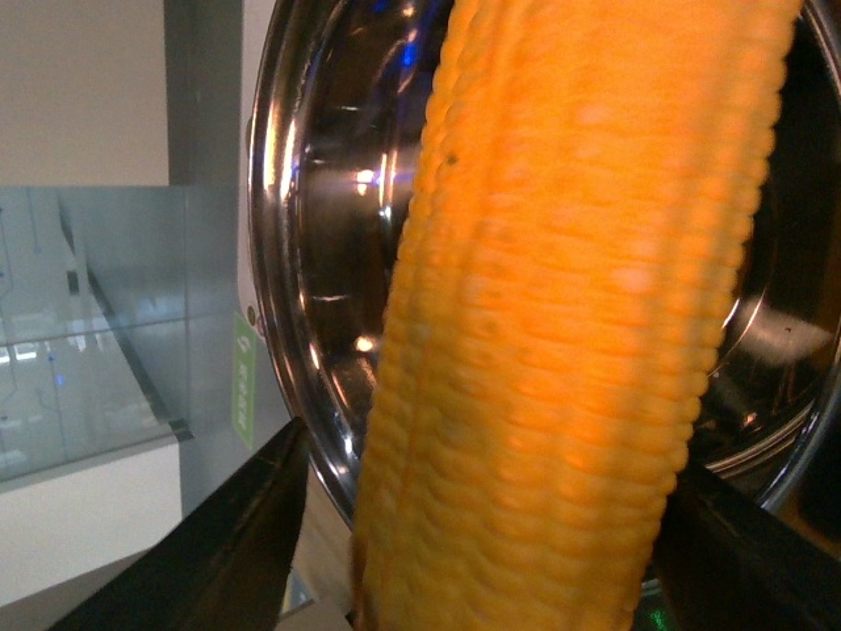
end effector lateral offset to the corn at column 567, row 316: 1.1cm right
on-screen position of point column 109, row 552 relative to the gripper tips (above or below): below
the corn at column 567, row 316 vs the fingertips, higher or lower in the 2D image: higher
